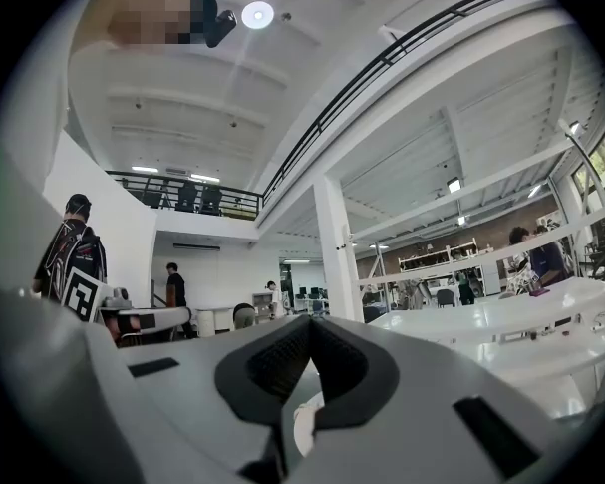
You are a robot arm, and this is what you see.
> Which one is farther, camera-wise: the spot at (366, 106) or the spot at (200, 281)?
The spot at (200, 281) is more distant.
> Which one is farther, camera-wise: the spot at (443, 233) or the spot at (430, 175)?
The spot at (443, 233) is more distant.
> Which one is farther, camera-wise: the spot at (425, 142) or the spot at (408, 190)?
The spot at (408, 190) is more distant.
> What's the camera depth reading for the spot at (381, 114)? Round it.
The depth is 1.0m.
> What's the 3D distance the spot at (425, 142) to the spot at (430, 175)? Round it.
approx 0.8m
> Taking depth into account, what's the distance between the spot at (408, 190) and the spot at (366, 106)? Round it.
approx 1.9m
